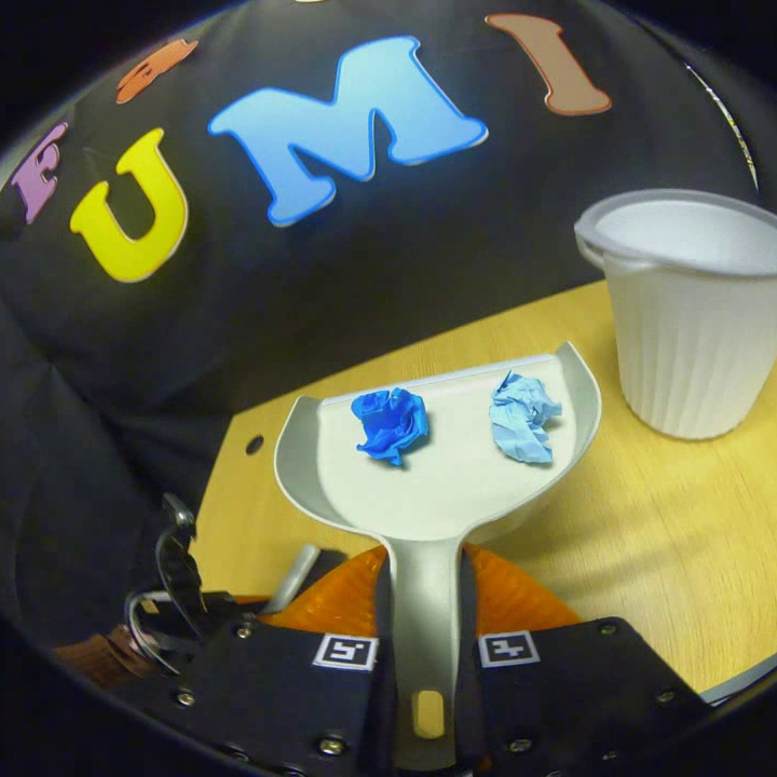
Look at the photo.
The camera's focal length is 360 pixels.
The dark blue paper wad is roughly 4 centimeters across.
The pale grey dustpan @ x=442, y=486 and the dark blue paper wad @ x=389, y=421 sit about 5 centimeters from each other.
